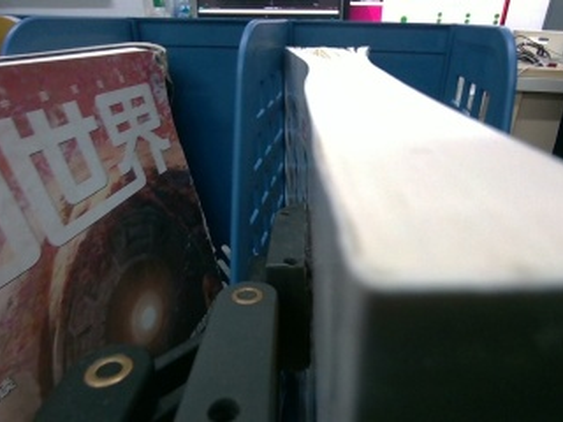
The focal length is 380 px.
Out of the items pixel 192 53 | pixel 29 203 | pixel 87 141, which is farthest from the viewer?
pixel 192 53

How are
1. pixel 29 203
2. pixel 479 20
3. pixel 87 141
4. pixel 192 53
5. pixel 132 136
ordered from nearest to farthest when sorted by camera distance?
1. pixel 29 203
2. pixel 87 141
3. pixel 132 136
4. pixel 192 53
5. pixel 479 20

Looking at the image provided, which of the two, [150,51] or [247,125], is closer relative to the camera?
[247,125]

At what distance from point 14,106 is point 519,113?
139.7cm

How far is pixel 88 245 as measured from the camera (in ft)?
0.45

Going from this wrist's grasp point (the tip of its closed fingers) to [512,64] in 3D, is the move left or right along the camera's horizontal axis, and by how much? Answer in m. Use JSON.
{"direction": "right", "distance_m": 0.053}

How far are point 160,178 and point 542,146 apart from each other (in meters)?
1.41

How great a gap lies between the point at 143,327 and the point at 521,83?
133.8cm

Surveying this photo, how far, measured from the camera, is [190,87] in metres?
0.21

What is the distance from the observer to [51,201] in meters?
0.12

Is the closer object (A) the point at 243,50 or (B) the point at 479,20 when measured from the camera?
(A) the point at 243,50

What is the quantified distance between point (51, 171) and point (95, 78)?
0.04 meters

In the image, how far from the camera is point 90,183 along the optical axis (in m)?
0.14

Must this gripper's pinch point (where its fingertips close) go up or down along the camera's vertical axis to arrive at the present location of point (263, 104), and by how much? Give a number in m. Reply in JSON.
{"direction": "up", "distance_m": 0.046}

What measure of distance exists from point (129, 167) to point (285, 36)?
9.1 centimetres

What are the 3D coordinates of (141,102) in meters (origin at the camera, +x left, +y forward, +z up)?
(0.061, 0.172, 0.048)

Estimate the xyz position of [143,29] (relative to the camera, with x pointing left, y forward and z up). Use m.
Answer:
(0.071, 0.203, 0.095)

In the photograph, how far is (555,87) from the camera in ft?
3.67

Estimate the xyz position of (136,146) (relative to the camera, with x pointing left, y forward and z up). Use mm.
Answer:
(61, 166, 27)

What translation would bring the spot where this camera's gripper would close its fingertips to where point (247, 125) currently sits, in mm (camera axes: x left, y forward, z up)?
(28, 19, 35)

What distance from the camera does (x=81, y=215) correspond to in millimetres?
134

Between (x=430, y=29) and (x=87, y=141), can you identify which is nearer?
(x=87, y=141)

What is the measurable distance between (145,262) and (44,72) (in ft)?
0.26

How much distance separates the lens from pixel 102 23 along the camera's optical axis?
18.1 cm

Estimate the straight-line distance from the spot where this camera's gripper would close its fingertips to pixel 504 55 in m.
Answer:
0.08

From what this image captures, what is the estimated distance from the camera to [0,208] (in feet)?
0.35

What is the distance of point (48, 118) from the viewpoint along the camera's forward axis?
12.5 cm
